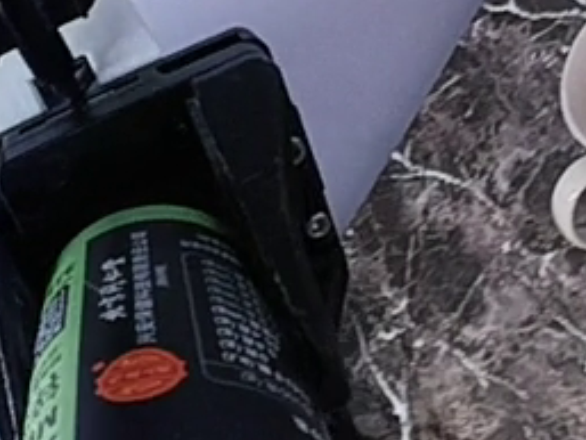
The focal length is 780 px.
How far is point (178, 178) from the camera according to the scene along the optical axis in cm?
18.2

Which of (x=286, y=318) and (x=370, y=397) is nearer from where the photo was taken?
(x=286, y=318)

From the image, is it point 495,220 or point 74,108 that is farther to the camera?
point 495,220

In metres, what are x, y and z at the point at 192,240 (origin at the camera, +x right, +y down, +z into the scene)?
(-0.018, 0.004, 0.142)

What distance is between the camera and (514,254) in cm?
55.9

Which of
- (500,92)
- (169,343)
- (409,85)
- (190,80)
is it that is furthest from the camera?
(409,85)

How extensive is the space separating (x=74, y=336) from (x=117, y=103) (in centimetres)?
7.4

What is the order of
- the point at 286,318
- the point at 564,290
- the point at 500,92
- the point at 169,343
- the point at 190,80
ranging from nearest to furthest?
the point at 169,343, the point at 286,318, the point at 190,80, the point at 564,290, the point at 500,92

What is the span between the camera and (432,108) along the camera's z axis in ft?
2.279

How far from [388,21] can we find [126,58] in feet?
1.822

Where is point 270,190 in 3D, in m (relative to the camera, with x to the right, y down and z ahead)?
(-0.004, -0.006, 0.151)

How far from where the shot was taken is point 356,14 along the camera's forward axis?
0.699m

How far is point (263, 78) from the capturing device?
17.0 cm

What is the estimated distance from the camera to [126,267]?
130 millimetres

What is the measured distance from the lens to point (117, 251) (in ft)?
0.447

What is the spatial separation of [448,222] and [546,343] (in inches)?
6.05

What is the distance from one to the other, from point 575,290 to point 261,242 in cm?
41.0

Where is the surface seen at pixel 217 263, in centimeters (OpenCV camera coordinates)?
(-1.3, 0.8, 13.7)

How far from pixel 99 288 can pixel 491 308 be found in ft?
1.549

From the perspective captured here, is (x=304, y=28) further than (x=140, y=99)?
Yes

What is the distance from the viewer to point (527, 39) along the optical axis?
2.031 ft

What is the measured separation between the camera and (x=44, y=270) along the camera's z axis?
16.6cm

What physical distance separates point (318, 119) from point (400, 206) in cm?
12.0
